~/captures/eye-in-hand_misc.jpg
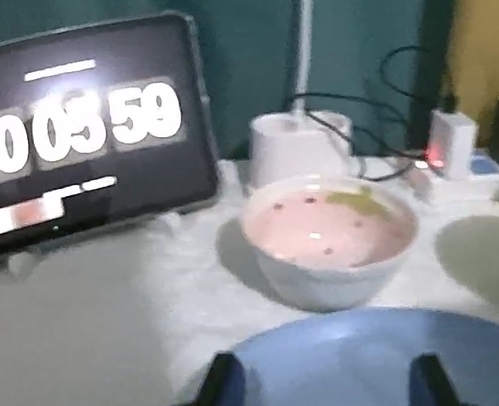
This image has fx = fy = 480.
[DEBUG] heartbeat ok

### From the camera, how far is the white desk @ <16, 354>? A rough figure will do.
About 285 millimeters.

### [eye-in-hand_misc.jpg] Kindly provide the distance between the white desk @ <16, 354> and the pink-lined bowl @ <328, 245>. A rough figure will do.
About 248 millimeters.

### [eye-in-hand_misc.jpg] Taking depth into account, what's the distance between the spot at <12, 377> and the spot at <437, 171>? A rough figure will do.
About 403 millimeters.

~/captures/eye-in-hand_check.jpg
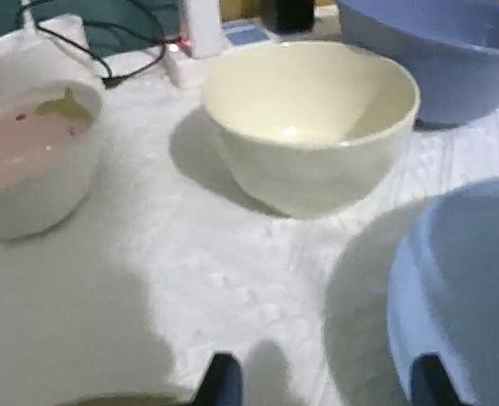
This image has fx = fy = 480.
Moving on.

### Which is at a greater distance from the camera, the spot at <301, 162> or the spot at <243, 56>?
The spot at <243, 56>.

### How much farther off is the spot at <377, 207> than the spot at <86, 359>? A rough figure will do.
About 62 millimeters.

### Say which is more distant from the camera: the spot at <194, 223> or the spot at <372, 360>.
The spot at <194, 223>.

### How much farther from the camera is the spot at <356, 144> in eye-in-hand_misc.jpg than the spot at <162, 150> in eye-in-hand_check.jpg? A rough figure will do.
171 millimeters.

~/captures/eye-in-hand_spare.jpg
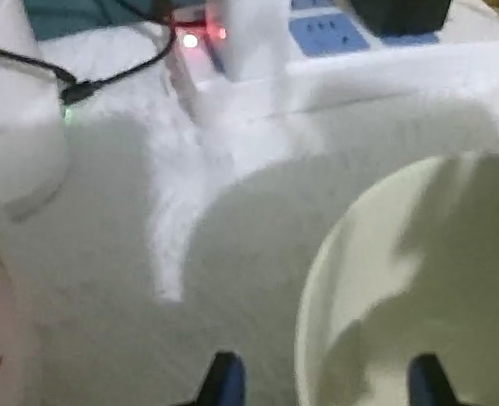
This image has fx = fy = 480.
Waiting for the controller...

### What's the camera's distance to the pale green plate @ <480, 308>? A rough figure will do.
About 144 millimeters.

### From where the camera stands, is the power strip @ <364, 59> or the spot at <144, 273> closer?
The spot at <144, 273>.

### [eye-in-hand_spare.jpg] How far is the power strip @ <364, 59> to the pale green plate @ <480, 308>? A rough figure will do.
About 128 millimeters.

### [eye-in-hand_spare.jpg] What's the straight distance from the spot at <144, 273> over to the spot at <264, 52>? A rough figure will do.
About 101 millimeters.

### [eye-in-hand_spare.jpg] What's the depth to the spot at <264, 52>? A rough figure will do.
About 192 millimeters.

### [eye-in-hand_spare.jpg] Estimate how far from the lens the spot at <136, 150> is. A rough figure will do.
About 210 millimeters.

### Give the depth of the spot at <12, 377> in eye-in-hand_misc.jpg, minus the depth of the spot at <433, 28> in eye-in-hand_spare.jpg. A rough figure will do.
49 millimeters.

